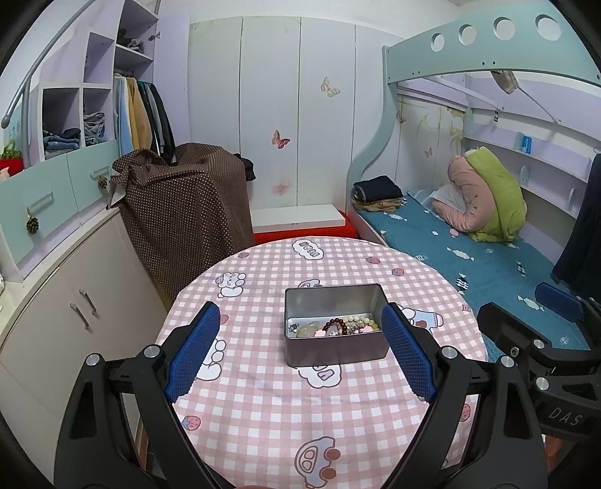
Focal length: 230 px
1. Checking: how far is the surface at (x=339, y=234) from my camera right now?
It's roughly 147.1 cm from the lens.
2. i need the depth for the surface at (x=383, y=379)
Close to 25.7 cm.
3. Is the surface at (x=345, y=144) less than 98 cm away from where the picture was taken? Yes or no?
no
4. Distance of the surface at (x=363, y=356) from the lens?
It's 27.5 cm away.
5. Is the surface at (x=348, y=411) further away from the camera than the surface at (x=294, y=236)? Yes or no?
no
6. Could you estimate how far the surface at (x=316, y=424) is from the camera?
20.8 cm.
